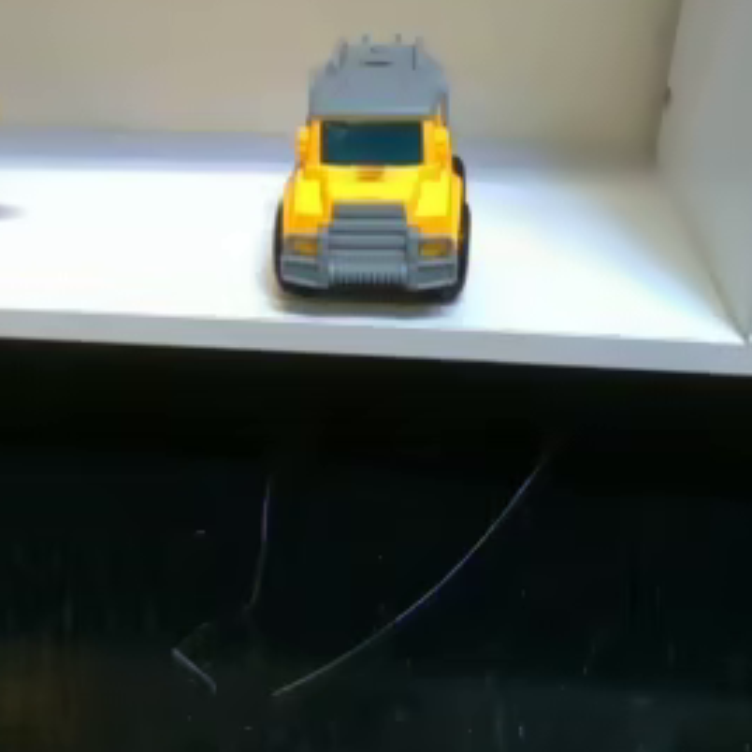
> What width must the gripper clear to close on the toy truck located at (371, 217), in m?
0.053
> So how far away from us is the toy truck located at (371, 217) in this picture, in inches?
10.8
